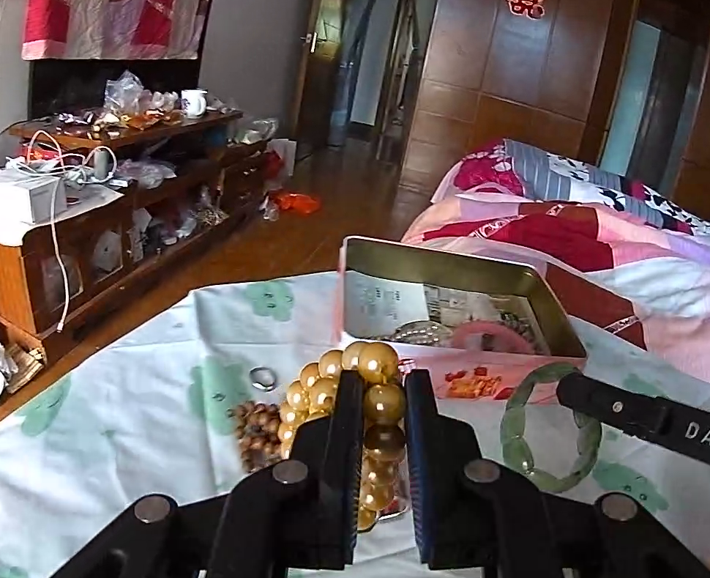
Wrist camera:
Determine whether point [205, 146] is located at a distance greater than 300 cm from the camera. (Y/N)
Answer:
N
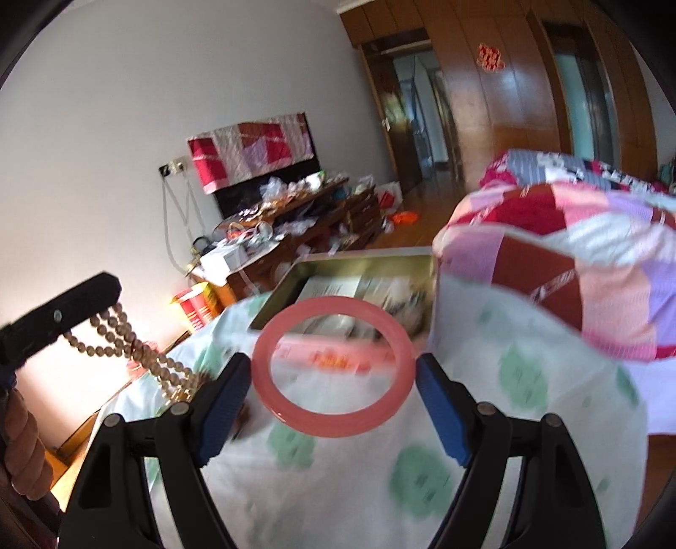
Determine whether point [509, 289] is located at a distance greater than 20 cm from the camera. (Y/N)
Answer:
Y
